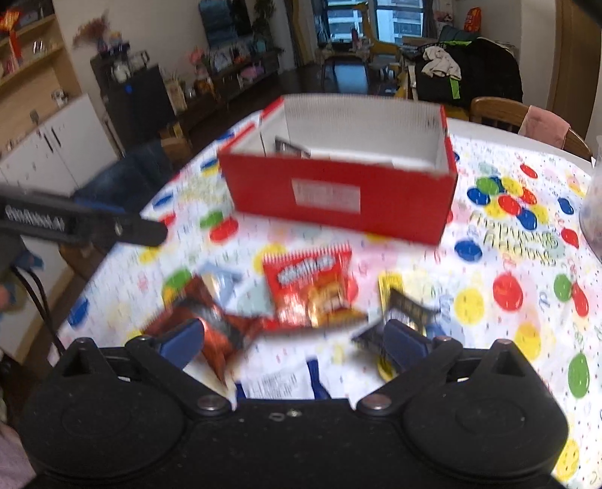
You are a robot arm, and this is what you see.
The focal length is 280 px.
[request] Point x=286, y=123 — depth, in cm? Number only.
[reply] 48.8
